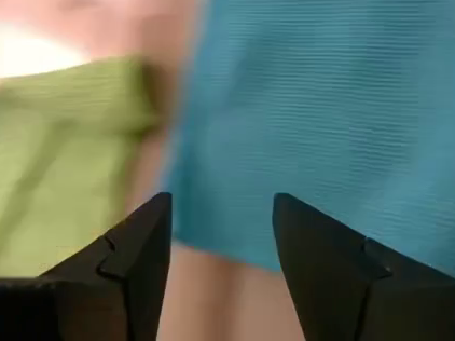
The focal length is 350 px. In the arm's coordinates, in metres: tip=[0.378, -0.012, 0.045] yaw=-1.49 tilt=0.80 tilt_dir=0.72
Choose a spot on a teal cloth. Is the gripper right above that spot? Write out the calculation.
Teal cloth: pixel (367, 104)
Spot straight below the gripper: (285, 220)
Gap right in the image ≈ 0.039 m
Gap up in the image ≈ 0.046 m
Image right, in the arm's axes = (cos(yaw), sin(yaw)) = (cos(-1.49), sin(-1.49)) = (0.081, -0.997)
Image up, in the arm's axes = (-sin(yaw), cos(yaw)) = (0.997, 0.081)
Move = gap right × image right + gap up × image up = 0.039 × (0.081, -0.997) + 0.046 × (0.997, 0.081) = (0.049, -0.035) m
New position = tip + move = (0.378, -0.012) + (0.049, -0.035) = (0.427, -0.047) m
Length of the move = √(0.049² + (-0.035)²) = 0.060 m
Lined up (within 0.02 m)? 0.060 ≥ 0.02, so no
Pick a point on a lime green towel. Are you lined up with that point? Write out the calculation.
Lime green towel: pixel (11, 168)
Spot straight below the gripper: (285, 220)
Gap right in the image ≈ -0.206 m
Gap up in the image ≈ 0.045 m
Image right, in the arm's axes = (cos(yaw), sin(yaw)) = (cos(-1.49), sin(-1.49)) = (0.081, -0.997)
Image up, in the arm's axes = (-sin(yaw), cos(yaw)) = (0.997, 0.081)
Move = gap right × image right + gap up × image up = -0.206 × (0.081, -0.997) + 0.045 × (0.997, 0.081) = (0.028, 0.209) m
New position = tip + move = (0.378, -0.012) + (0.028, 0.209) = (0.406, 0.197) m
Length of the move = √(0.028² + 0.209²) = 0.211 m
Lined up (within 0.02 m)? 0.211 ≥ 0.02, so no
